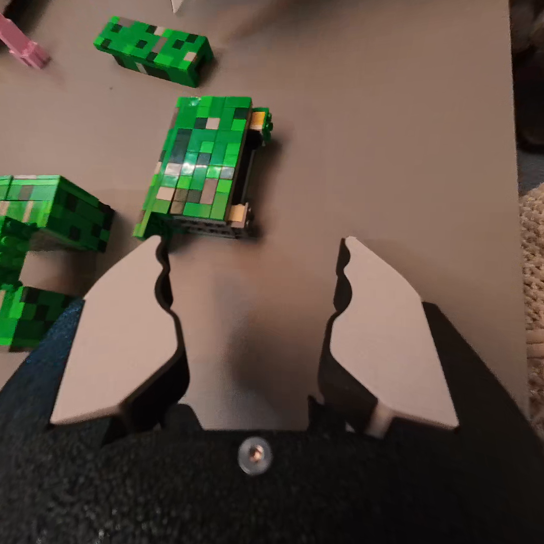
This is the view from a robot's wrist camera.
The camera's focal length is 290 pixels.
What is the direct line distance between the spot at pixel x=246, y=184 and the spot at pixel x=337, y=392, in mm? Reply in plain English.
That's roughly 143 mm.
Estimate depth: the spot at pixel x=246, y=184. Give it in mm. Reply in plain English.
183 mm.
Which is closest to the camera between the spot at pixel x=218, y=25 and the spot at pixel x=232, y=255? Reply in plain English.
That's the spot at pixel x=232, y=255.
Please compute the straight-line distance between the spot at pixel x=88, y=16 and the spot at pixel x=218, y=25. Give it in mm. Reply in plain English.
approx 141 mm
How far is the spot at pixel x=487, y=120 away from the spot at pixel x=149, y=385, in mm? Reply in plain English.
Estimated: 230 mm.
Which is the more distant of the spot at pixel x=487, y=120 and the spot at pixel x=88, y=16? Reply in plain English.
I think the spot at pixel x=88, y=16.
